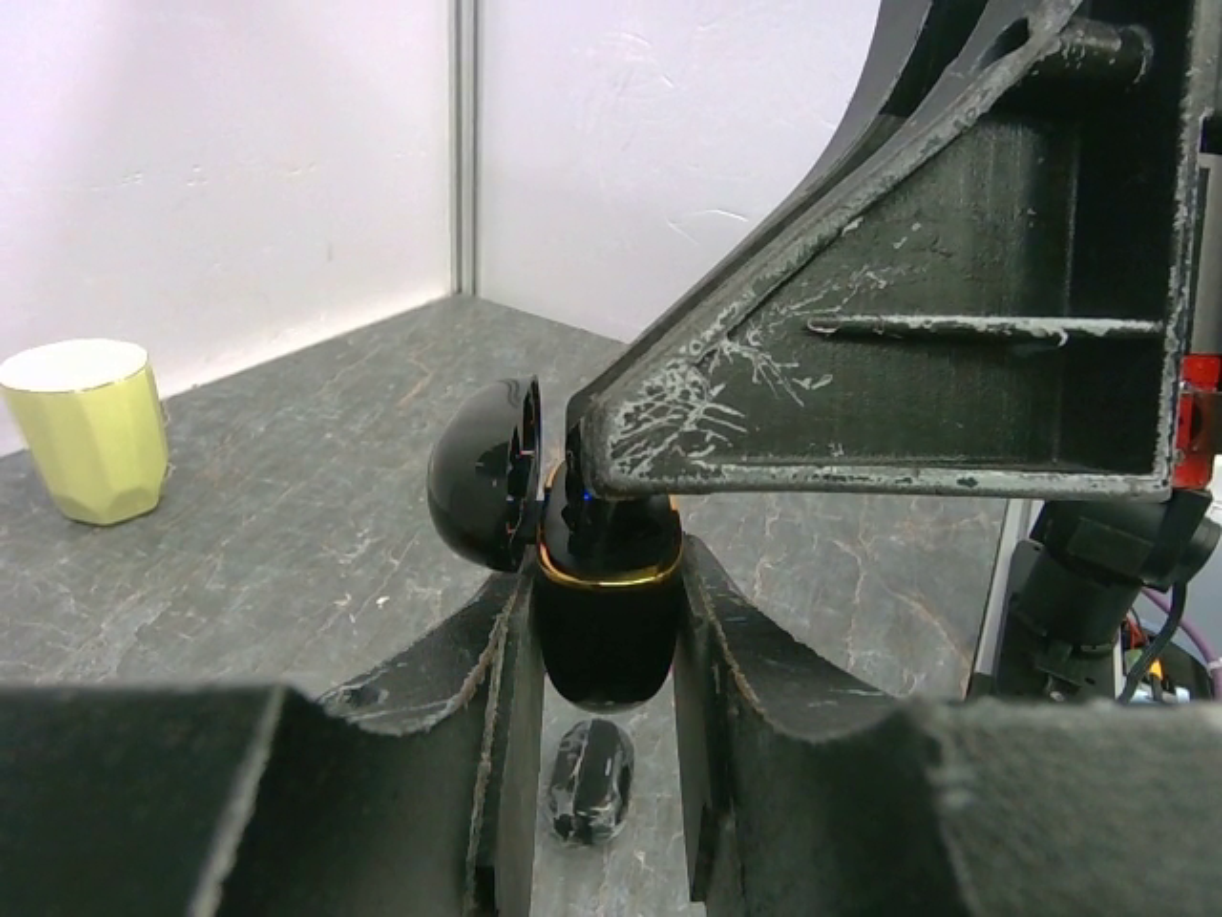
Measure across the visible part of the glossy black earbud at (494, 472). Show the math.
Real span ≈ 1.7 cm
Opposite edges: (428, 470), (537, 474)
Apparent span = √((537 - 428)² + (474 - 470)²) = 109 px
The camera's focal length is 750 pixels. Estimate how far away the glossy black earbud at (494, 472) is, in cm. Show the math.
Depth = focal length × real span / apparent span = 750 × 1.7 / 109 = 11.7 cm
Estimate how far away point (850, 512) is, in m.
0.636
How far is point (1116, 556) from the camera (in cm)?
44.6
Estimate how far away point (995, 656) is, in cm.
49.8
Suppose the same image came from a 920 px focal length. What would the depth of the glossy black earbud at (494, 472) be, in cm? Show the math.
Depth = focal length × real span / apparent span = 920 × 1.7 / 109 = 14.3 cm
